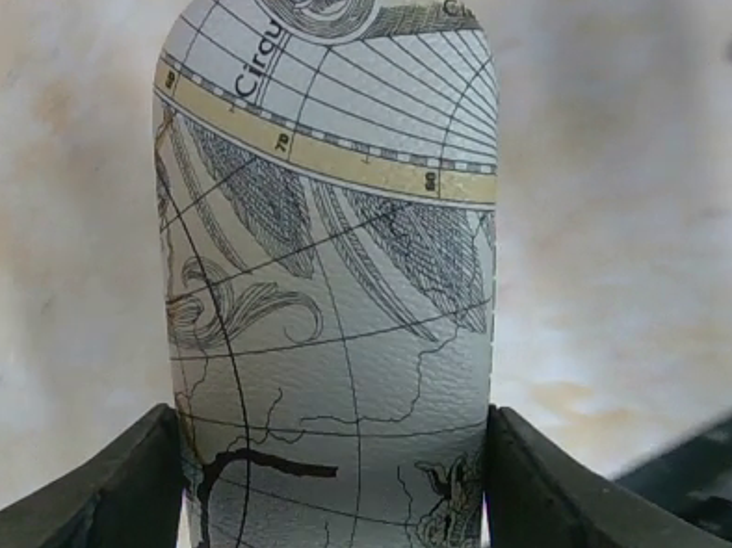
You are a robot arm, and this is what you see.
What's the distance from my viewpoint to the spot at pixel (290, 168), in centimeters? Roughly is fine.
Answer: 12 cm
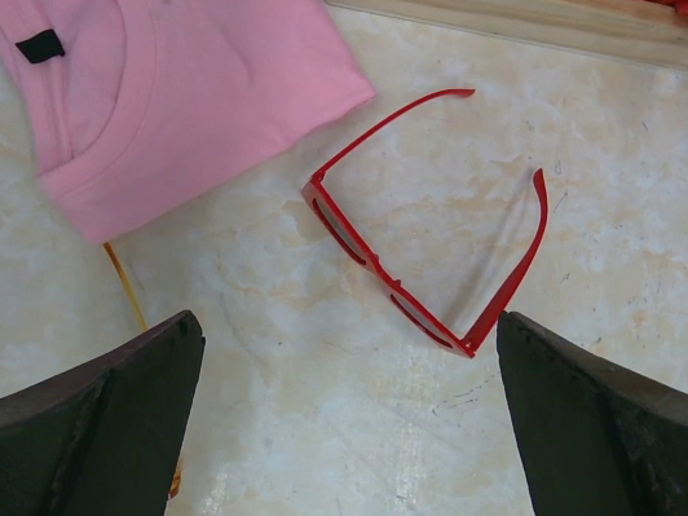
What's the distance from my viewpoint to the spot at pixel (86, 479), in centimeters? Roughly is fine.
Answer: 9 cm
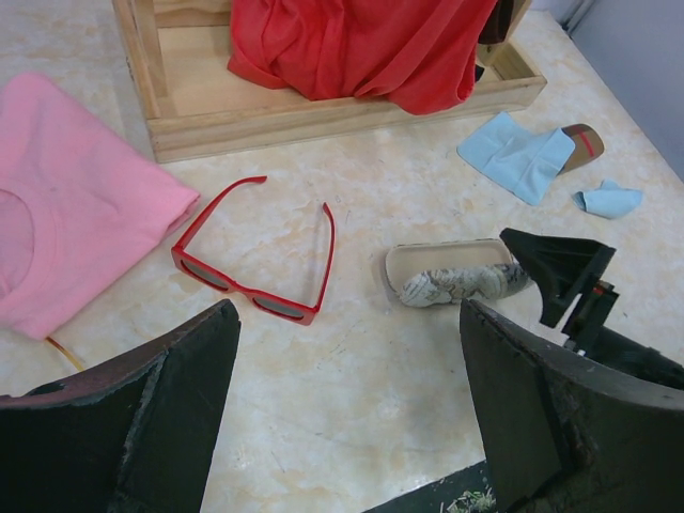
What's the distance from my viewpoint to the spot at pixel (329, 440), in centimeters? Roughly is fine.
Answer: 37 cm
